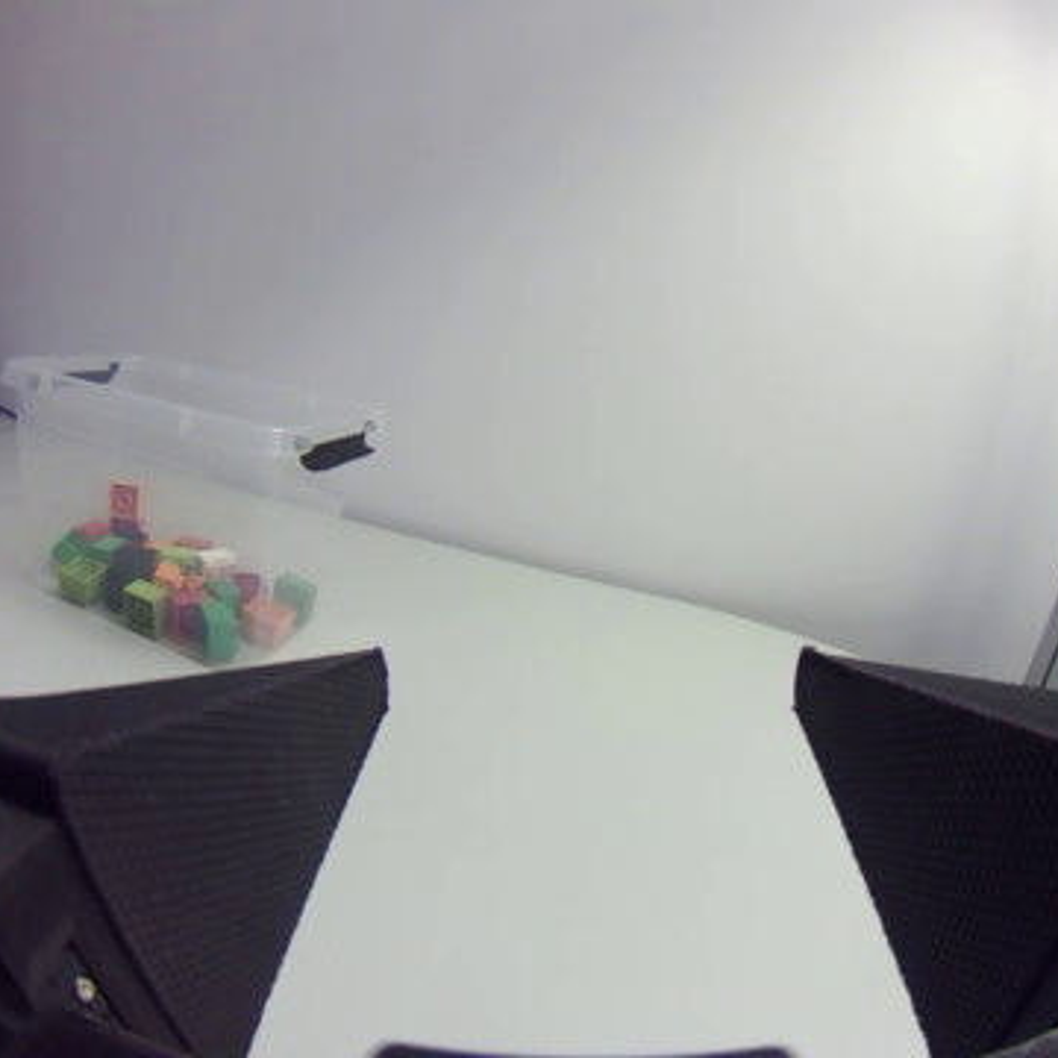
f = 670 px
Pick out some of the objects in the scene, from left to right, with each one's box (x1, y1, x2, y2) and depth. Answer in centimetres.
- clear plastic bin: [0, 356, 382, 664], 36.6 cm
- colorful toy block: [59, 555, 109, 605], 39.0 cm
- colorful toy block: [123, 579, 168, 638], 38.9 cm
- colorful toy block: [168, 591, 209, 644], 38.9 cm
- colorful toy block: [200, 600, 238, 664], 38.8 cm
- colorful toy block: [241, 597, 297, 649], 41.9 cm
- colorful toy block: [273, 573, 317, 626], 46.4 cm

